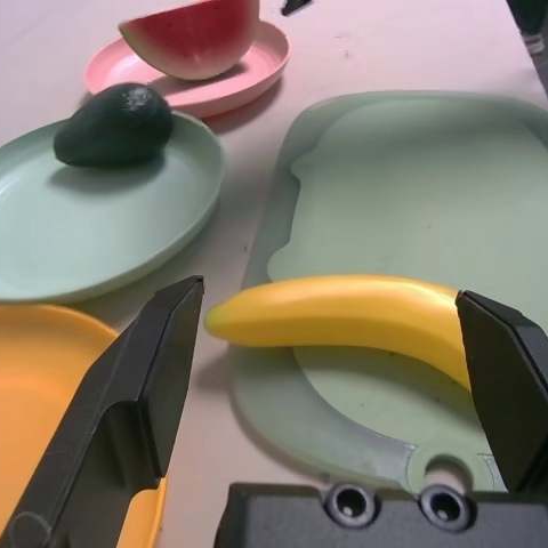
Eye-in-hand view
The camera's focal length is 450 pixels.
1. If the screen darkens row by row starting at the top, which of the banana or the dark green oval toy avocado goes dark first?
the dark green oval toy avocado
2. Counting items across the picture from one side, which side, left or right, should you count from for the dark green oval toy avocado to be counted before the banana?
left
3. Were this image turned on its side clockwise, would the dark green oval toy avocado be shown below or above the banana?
above
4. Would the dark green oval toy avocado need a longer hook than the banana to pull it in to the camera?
yes
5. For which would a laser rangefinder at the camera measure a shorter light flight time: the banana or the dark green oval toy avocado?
the banana
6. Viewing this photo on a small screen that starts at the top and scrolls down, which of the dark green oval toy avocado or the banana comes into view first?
the dark green oval toy avocado
